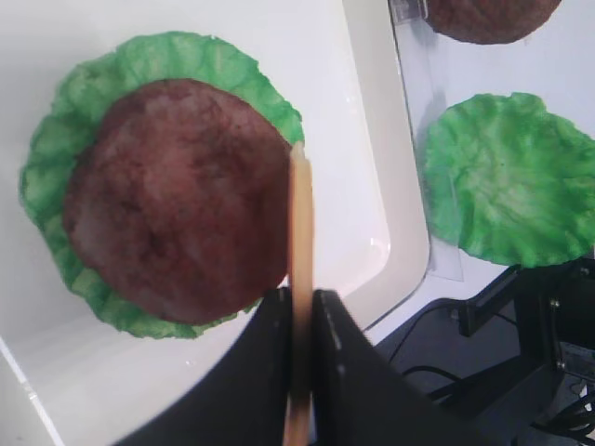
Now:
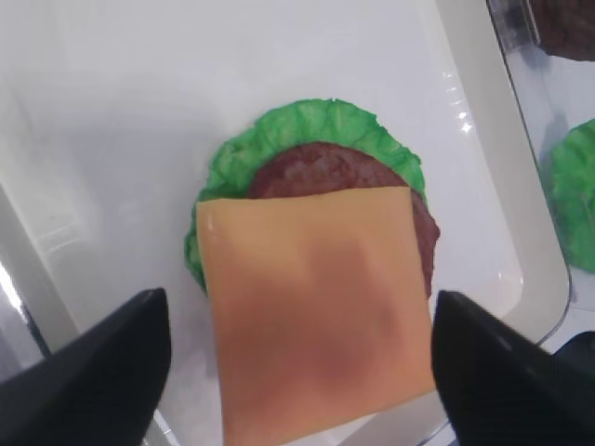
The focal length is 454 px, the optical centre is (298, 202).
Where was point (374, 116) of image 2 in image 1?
[256, 62]
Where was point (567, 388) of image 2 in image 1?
on the gripper
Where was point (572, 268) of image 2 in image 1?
[434, 240]
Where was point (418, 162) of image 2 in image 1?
[299, 118]
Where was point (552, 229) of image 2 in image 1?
[420, 199]
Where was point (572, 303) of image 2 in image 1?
[431, 271]
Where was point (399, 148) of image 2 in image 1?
[280, 101]
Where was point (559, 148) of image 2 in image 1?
[435, 125]
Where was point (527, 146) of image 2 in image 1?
[405, 118]
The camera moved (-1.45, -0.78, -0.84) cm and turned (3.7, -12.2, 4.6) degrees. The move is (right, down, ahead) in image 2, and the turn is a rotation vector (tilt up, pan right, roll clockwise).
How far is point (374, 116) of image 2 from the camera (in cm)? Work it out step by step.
In image 1: (256, 62)
Lens distortion: small
Without the rotation = (256, 62) rotated by (-3.7, 12.2, -4.6) degrees = (343, 93)
Parallax in x = 343 - 374 = -31 px
Pixels from centre = 343 - 298 = 45 px
Depth = (focal length * move right - pixels from centre * move ahead) / parallax = (454 * (-1.45) - 45 * (-0.84)) / (-31) = (-658.3 - (-37.8)) / (-31) = -620.5 / (-31) = 20.0 cm
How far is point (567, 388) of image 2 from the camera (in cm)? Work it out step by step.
In image 1: it moves with the camera, so can't triangulate
Depth: about 7.3 cm
